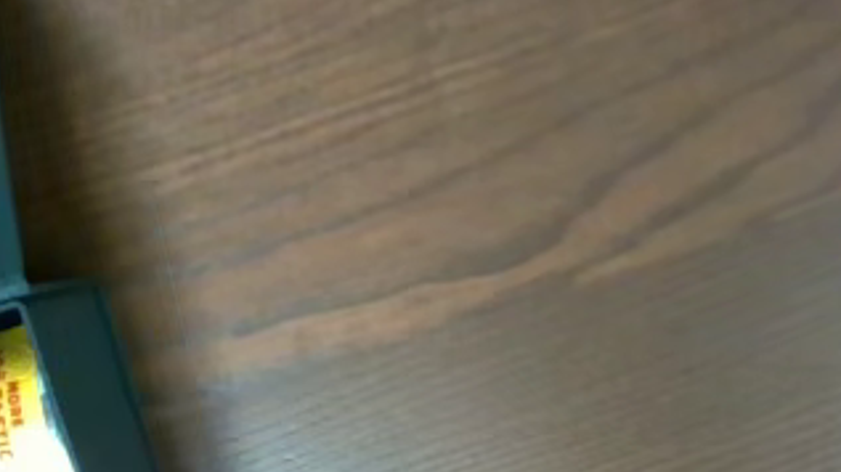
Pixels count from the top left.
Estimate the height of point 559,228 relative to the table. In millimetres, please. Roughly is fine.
0
